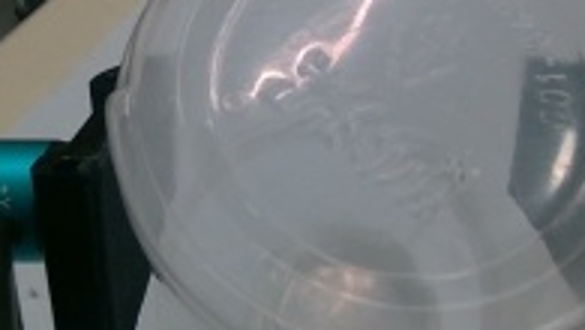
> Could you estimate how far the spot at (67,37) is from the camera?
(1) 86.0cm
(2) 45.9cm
2
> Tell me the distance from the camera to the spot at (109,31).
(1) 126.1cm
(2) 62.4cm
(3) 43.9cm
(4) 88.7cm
3
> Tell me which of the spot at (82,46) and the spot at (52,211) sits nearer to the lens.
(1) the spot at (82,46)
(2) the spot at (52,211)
2
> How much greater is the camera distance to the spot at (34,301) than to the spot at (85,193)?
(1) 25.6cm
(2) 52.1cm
1
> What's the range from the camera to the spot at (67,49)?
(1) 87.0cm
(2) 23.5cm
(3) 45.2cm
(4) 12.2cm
3
